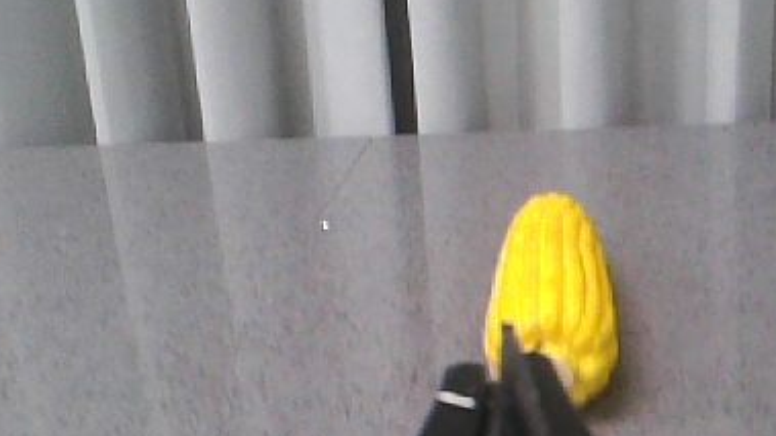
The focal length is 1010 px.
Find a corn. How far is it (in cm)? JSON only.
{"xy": [553, 291], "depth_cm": 38.3}
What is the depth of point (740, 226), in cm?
55.7
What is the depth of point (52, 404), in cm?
40.7
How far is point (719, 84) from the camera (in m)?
0.75
